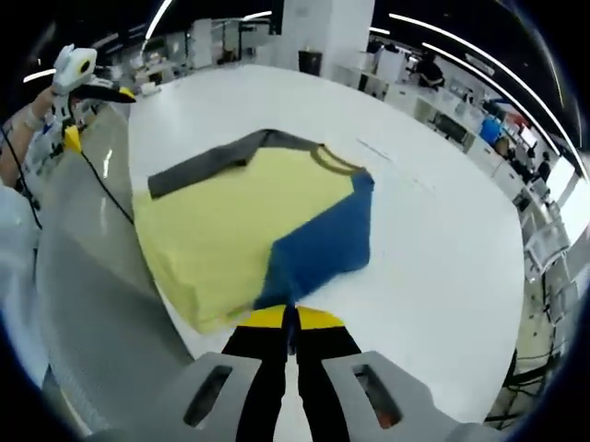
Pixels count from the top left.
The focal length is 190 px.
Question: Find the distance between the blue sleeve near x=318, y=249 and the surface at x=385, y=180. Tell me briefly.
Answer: About 258 mm, straight-line.

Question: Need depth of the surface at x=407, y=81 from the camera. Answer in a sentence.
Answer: It's roughly 1801 mm from the lens.

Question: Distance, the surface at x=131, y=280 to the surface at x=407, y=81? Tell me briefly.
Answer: Straight line: 3150 mm.

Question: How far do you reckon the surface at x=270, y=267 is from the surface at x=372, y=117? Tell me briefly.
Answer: ~717 mm

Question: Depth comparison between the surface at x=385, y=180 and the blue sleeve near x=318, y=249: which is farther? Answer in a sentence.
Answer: My answer is the surface at x=385, y=180.

